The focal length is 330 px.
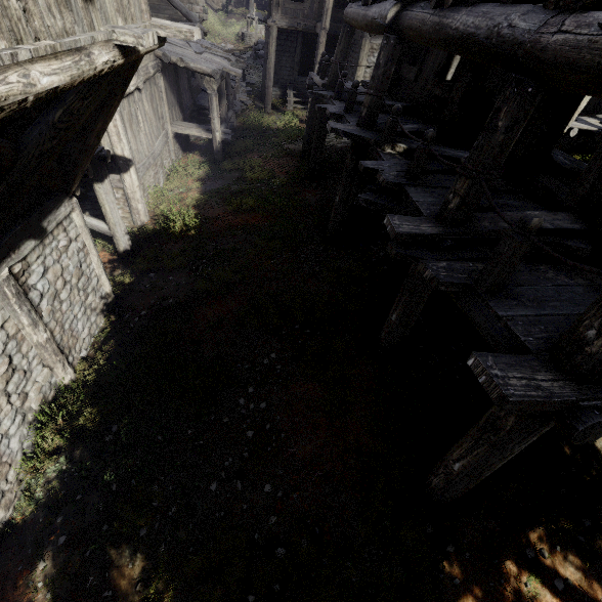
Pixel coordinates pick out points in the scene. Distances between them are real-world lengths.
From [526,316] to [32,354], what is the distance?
7271mm

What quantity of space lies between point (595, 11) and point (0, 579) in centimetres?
958

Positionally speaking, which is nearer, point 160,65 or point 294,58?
point 160,65

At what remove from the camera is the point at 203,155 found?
1621 cm

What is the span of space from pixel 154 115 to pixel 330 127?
910cm

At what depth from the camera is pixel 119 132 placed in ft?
31.9

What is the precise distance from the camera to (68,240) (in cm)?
645

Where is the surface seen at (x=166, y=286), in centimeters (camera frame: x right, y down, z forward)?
(-362, -42, 876)

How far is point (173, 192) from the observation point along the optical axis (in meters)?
13.4

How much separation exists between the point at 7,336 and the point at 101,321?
2959 millimetres

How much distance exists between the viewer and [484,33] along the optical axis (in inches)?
155

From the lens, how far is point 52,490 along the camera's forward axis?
5238 millimetres

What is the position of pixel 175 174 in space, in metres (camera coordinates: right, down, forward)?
(-5.35, -5.42, 13.74)

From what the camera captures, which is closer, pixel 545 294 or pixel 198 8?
pixel 545 294

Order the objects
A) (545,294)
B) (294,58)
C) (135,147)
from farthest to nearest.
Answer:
(294,58)
(135,147)
(545,294)

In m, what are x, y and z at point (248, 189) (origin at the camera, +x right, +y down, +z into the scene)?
(-2.10, -4.44, 12.85)

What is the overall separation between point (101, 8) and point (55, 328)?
5199 mm

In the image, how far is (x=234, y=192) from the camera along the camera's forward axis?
12836 mm

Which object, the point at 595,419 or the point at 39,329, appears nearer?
the point at 595,419

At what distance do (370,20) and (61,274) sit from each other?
341 inches

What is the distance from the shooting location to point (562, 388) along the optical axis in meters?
2.63

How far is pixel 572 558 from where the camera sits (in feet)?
15.0

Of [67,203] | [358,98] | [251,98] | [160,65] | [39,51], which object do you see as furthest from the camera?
[251,98]
